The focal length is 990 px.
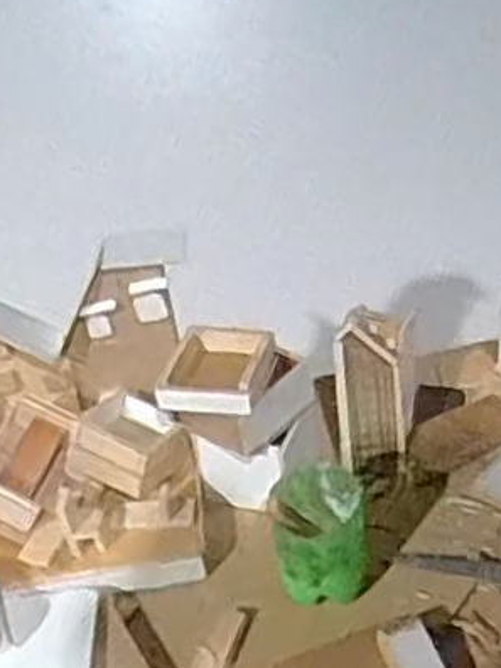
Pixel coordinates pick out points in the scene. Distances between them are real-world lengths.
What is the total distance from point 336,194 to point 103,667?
0.84m

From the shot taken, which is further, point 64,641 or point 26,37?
point 26,37

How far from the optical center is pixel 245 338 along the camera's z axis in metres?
0.65

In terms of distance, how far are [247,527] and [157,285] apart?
0.17 m

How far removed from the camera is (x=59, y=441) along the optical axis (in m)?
0.69

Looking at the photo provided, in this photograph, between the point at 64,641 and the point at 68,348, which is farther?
the point at 68,348

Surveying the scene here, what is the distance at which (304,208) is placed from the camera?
1.36 meters

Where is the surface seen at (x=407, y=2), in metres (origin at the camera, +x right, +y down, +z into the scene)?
(0.177, -0.372, 1.113)

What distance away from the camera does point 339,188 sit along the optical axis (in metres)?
1.31

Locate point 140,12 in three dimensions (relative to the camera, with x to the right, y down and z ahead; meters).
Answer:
(-0.139, -0.410, 1.286)

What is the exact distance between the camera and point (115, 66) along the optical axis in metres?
1.30

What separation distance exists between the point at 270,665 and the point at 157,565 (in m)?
0.10

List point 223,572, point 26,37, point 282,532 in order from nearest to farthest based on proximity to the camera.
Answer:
point 282,532 < point 223,572 < point 26,37

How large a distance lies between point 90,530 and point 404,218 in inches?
30.21

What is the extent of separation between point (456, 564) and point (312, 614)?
9.6cm

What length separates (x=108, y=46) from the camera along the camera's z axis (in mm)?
1294

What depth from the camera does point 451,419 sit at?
2.302 feet

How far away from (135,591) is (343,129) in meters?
0.81

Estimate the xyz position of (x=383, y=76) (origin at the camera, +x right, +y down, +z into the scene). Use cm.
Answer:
(15.8, -30.5, 117.4)

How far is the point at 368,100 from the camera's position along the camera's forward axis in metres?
1.22

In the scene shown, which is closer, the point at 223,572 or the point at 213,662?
the point at 213,662

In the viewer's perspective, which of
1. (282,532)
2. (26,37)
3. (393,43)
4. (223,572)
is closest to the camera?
(282,532)

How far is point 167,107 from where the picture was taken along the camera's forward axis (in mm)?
1339
